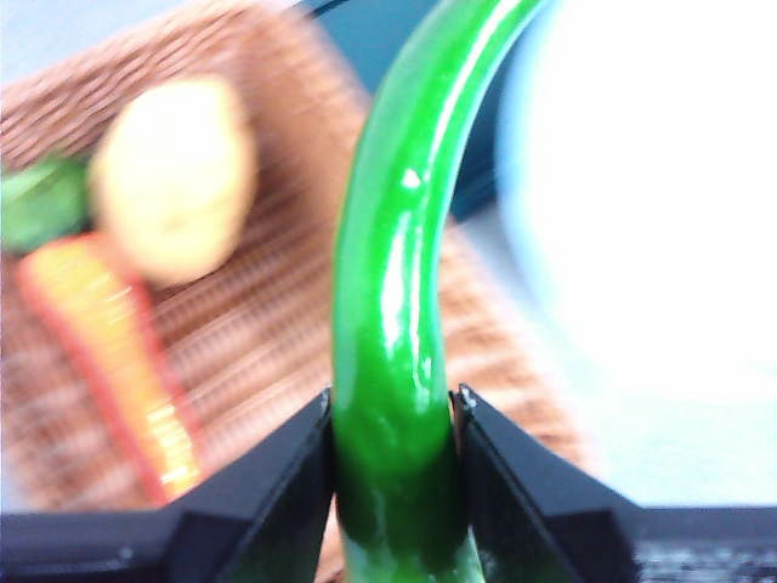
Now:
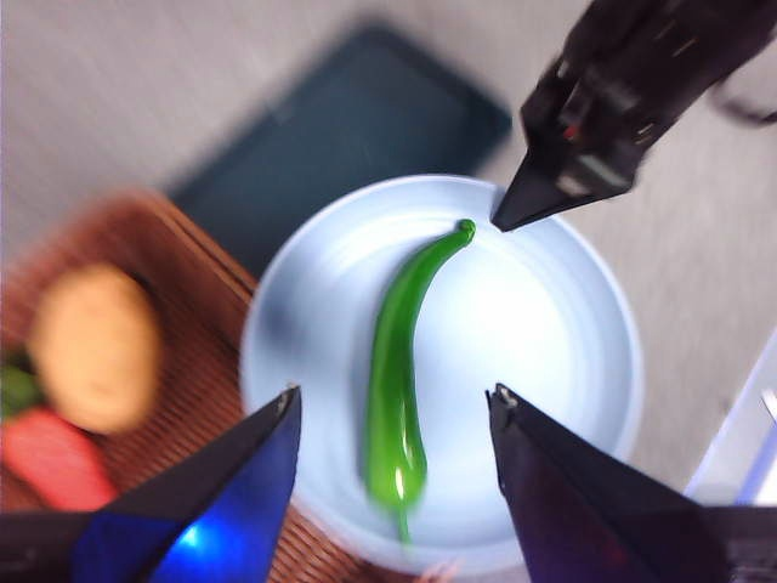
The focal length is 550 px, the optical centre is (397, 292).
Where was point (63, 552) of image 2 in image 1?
on the gripper
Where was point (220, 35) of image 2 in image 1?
out of view
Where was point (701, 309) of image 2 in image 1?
out of view
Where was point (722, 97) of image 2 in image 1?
out of view
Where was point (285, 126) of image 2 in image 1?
out of view
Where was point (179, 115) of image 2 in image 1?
out of view
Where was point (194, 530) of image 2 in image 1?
on the gripper
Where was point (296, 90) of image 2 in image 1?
out of view
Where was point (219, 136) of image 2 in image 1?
out of view
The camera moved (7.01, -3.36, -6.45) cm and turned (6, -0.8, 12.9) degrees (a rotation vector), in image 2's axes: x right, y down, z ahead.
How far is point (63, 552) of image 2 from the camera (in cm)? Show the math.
Match in image 1: it moves with the camera, so can't triangulate
Depth ≈ 5.2 cm
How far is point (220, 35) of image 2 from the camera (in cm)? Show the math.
Match in image 1: out of view, so can't triangulate
Depth ≈ 46.4 cm
